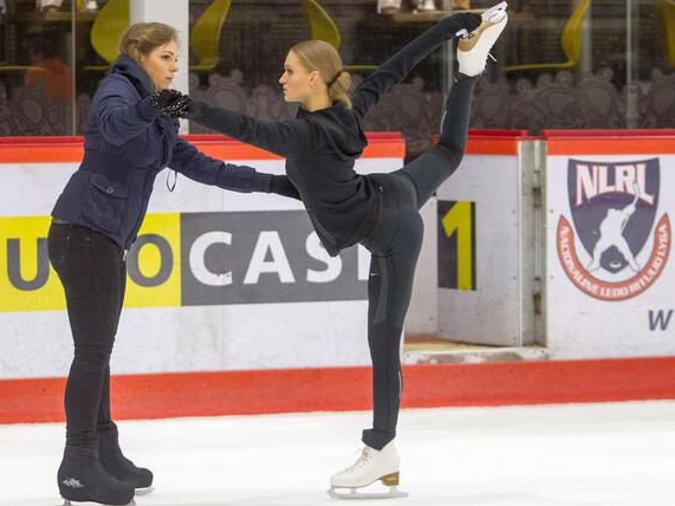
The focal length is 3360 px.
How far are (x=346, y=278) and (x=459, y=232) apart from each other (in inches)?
49.9

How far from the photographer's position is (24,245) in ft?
41.3

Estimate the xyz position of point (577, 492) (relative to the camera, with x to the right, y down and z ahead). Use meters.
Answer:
(0.72, 0.72, 10.15)

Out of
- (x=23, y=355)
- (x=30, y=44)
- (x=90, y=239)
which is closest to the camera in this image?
(x=90, y=239)

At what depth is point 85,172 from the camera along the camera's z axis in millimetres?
9359

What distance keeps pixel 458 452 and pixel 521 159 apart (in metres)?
2.57

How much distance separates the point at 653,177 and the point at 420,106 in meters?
4.60

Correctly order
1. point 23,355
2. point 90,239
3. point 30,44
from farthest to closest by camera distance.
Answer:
point 30,44
point 23,355
point 90,239

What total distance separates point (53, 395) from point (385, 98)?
5.71 metres

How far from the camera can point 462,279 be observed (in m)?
14.4

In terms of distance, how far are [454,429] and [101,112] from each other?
3777mm

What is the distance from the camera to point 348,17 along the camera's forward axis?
60.9ft

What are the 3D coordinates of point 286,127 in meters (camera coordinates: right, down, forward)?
(-0.14, -0.34, 9.12)

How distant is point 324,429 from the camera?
41.1 feet

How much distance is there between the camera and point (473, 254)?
14274 mm

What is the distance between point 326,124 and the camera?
9390mm

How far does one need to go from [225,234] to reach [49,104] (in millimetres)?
4754

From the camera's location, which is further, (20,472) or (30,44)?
(30,44)

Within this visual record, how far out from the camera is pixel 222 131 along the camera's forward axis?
8.69 m

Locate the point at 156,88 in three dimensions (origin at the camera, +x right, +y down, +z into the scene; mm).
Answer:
(-514, -468, 9538)

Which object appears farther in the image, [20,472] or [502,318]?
[502,318]

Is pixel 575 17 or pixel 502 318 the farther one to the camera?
pixel 575 17

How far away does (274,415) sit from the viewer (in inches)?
516
